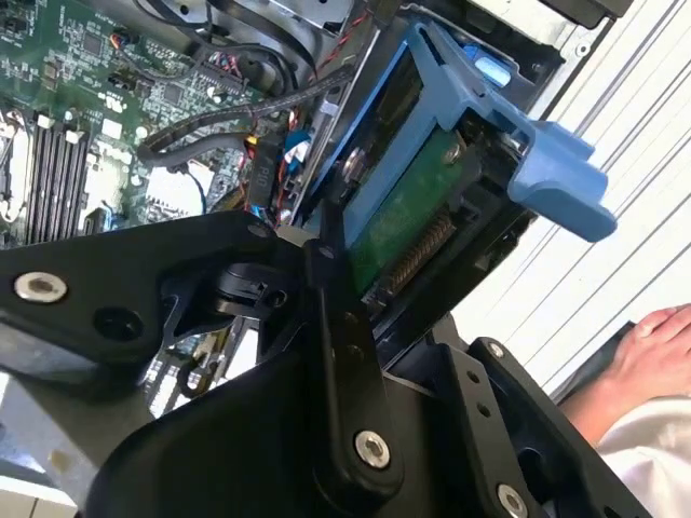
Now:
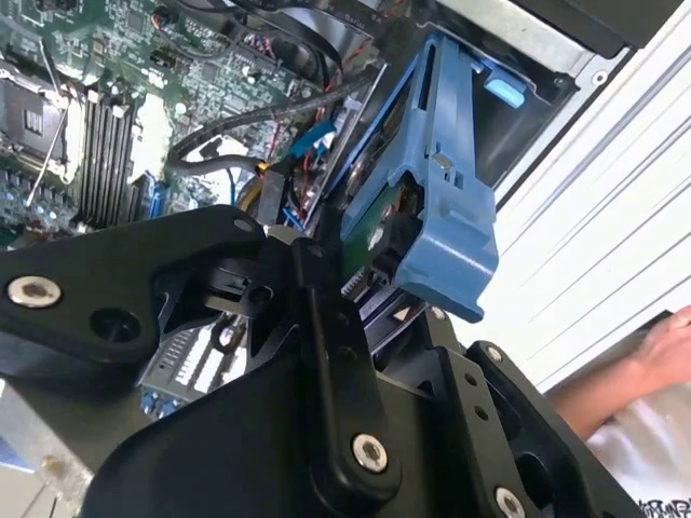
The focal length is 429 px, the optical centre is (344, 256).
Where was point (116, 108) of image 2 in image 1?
[69, 133]
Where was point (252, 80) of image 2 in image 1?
[218, 100]
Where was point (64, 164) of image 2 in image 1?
[7, 200]
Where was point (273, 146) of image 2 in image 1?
[241, 168]
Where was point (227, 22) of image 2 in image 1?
[191, 42]
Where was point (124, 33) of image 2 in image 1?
[79, 57]
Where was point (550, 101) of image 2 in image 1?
[533, 81]
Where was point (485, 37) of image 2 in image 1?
[470, 13]
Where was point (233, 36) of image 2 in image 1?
[197, 56]
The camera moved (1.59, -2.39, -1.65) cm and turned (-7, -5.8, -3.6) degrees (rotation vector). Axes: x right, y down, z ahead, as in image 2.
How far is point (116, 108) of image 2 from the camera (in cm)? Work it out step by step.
In image 1: (69, 133)
Lens distortion: small
With the camera's turn undone = (69, 133) rotated by (7, 5.8, 3.6) degrees = (126, 67)
Parallax in y = 67 - 108 = -41 px
Pixels from centre = 67 - 256 = -189 px
Depth = (focal length * move down - pixels from centre * move ahead) / parallax = (429 * (-2.39) - (-189) * (-1.65)) / (-41) = (-1025.31 - 311.85) / (-41) = -1337.16 / (-41) = 32.6 cm
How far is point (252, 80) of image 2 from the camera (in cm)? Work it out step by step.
In image 1: (218, 100)
Lens distortion: small
With the camera's turn undone = (218, 100) rotated by (7, 5.8, 3.6) degrees = (270, 36)
Parallax in y = 36 - 80 = -44 px
Pixels from centre = 36 - 256 = -220 px
Depth = (focal length * move down - pixels from centre * move ahead) / parallax = (429 * (-2.39) - (-220) * (-1.65)) / (-44) = (-1025.31 - 363) / (-44) = -1388.31 / (-44) = 31.6 cm
